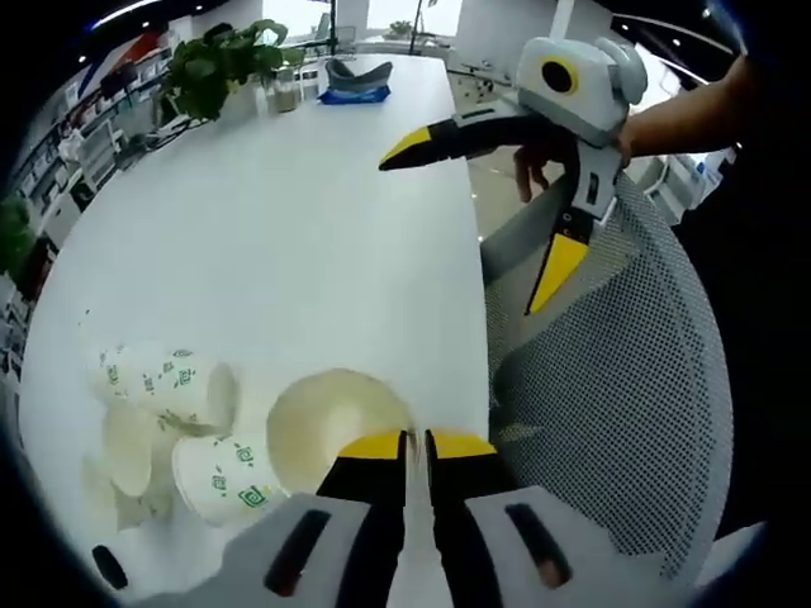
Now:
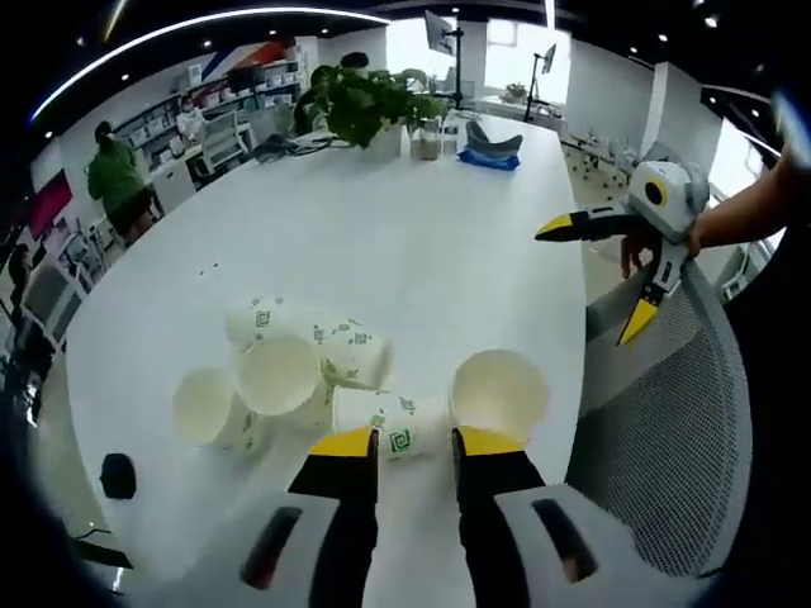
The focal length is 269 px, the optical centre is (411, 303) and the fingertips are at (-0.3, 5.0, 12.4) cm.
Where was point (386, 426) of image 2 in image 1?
[229, 486]
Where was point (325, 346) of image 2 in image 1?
[157, 396]
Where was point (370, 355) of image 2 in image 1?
[201, 393]
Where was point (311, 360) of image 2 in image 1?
[140, 423]
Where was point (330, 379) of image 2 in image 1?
[182, 427]
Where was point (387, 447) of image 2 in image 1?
[242, 506]
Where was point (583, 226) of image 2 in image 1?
[449, 139]
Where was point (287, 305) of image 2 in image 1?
[127, 352]
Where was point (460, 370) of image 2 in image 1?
[275, 409]
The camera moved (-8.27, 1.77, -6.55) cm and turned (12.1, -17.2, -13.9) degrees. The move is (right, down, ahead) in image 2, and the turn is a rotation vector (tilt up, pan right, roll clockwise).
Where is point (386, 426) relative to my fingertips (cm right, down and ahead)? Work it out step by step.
Same point in image 1: (229, 486)
Lens distortion: too large to triangulate
Depth ≈ 17.9 cm
Right of the camera ≈ -1.8 cm
Down from the camera ≈ 8.9 cm
From the fingertips = (right, down, depth) - fingertips = (-1.8, 8.9, 17.9) - (-0.3, 5.0, 12.4) = (-1.5, 3.9, 5.5) cm
Is that point where the fingertips would close? no
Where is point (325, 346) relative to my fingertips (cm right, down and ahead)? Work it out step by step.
Same point in image 1: (157, 396)
Lens distortion: too large to triangulate
Depth ≈ 22.6 cm
Right of the camera ≈ -7.6 cm
Down from the camera ≈ 3.8 cm
From the fingertips = (right, down, depth) - fingertips = (-7.6, 3.8, 22.6) - (-0.3, 5.0, 12.4) = (-7.3, -1.2, 10.2) cm
Is that point where the fingertips would close? no
